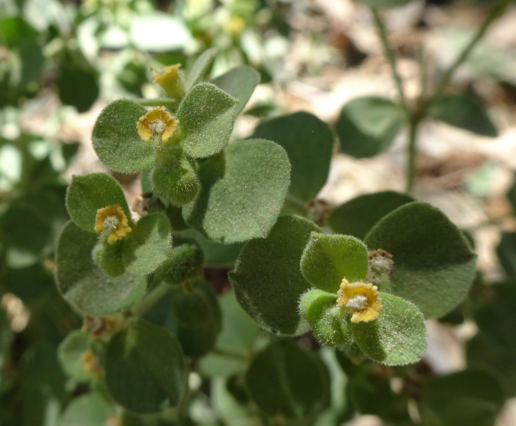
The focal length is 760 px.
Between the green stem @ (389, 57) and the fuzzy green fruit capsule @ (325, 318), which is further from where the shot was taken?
the green stem
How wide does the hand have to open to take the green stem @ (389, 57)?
0.1 centimeters
